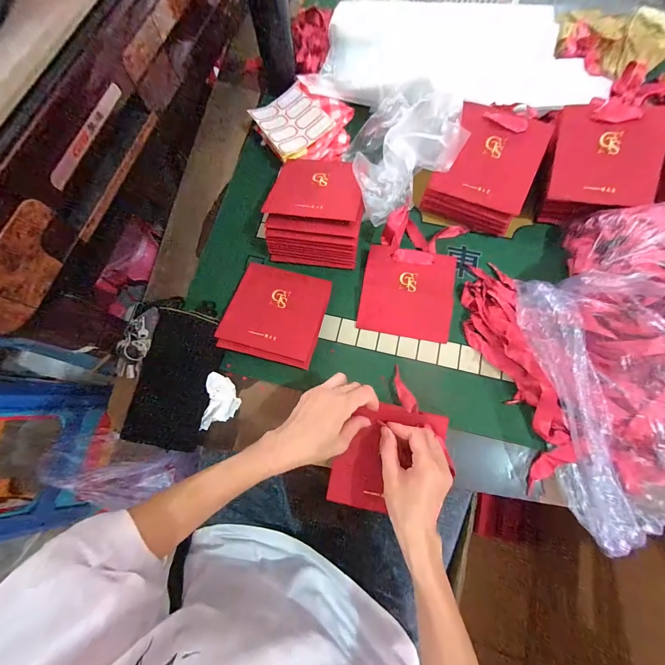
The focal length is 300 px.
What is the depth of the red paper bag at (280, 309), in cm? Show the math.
Edges: (229, 303), (320, 327)
Actual size ≈ 14.7 cm
Apparent size = √((320 - 229)² + (327 - 303)²) = 94 px
Depth = focal length · actual size / apparent size = 300 · 14.7 / 94 = 46.9 cm
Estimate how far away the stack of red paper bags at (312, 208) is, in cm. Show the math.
Edges: (312, 160), (312, 266)
Actual size ≈ 17.1 cm
Apparent size = 266 - 160 = 106 px
Depth = focal length · actual size / apparent size = 300 · 17.1 / 106 = 48.4 cm
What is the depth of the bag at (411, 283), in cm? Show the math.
Edges: (405, 206), (383, 333)
Actual size ≈ 20.0 cm
Apparent size = √((405 - 383)² + (333 - 206)²) = 129 px
Depth = focal length · actual size / apparent size = 300 · 20.0 / 129 = 46.5 cm
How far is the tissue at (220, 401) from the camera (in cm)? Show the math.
Edges: (214, 371), (206, 430)
Actual size ≈ 8.7 cm
Apparent size = √((214 - 206)² + (430 - 371)²) = 60 px
Depth = focal length · actual size / apparent size = 300 · 8.7 / 60 = 43.5 cm
